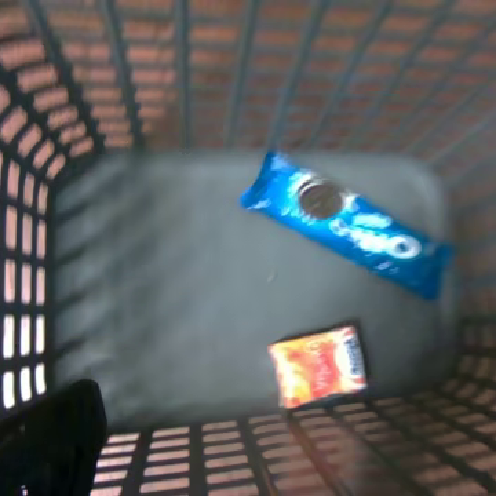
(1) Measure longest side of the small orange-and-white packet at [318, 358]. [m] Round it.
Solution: Roughly 0.07 m.
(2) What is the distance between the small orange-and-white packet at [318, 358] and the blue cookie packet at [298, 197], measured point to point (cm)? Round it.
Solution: Around 14 cm, point to point.
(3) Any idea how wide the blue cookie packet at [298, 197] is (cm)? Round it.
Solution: Close to 6 cm.
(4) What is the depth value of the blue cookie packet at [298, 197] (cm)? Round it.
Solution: It's about 40 cm away.
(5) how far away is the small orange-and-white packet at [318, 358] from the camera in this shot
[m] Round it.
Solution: Maybe 0.37 m.
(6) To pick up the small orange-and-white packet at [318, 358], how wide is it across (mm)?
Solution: My estimate is 51 mm.
